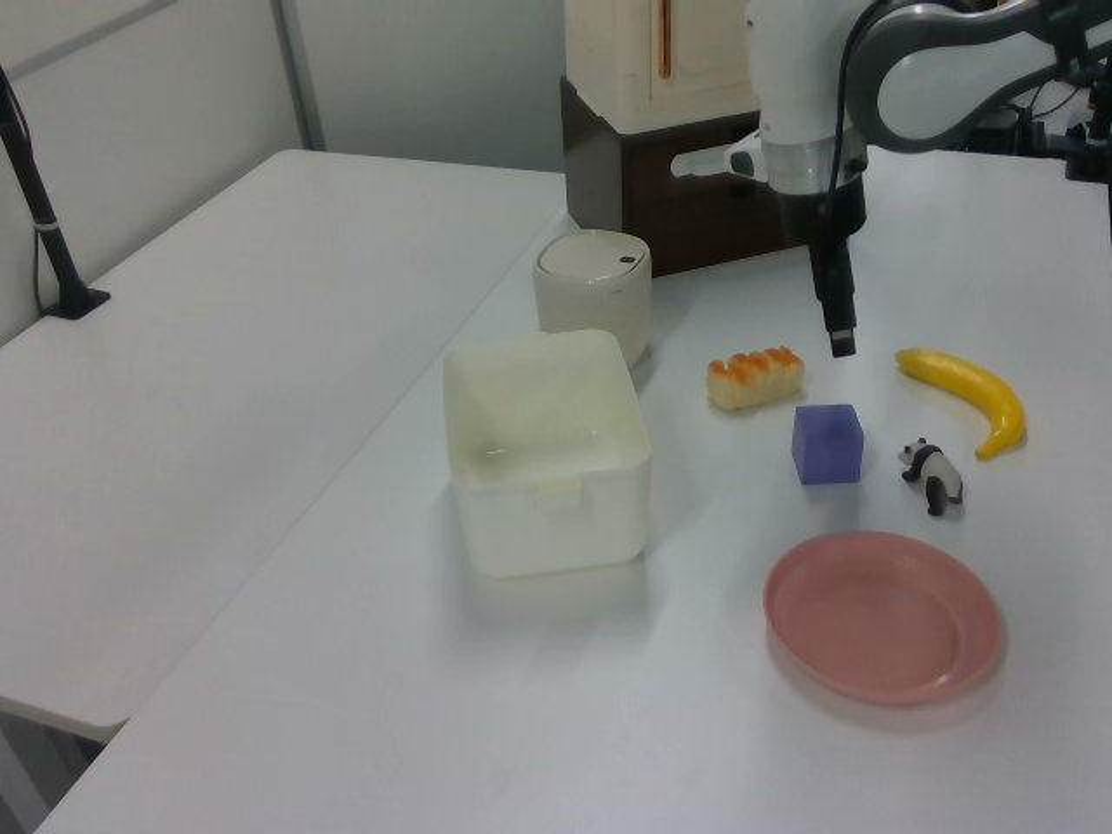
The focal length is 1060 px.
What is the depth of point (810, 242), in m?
0.951
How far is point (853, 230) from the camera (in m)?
0.944
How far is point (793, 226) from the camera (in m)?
0.954
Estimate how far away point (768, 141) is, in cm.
90.9
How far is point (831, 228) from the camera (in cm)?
93.7
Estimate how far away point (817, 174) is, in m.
0.901
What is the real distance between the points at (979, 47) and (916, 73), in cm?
4.5
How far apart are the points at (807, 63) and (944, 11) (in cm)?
11.0
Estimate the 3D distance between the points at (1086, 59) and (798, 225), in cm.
26.7
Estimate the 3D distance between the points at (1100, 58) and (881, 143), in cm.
15.5
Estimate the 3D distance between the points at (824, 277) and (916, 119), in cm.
19.2
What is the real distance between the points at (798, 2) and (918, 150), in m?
0.148
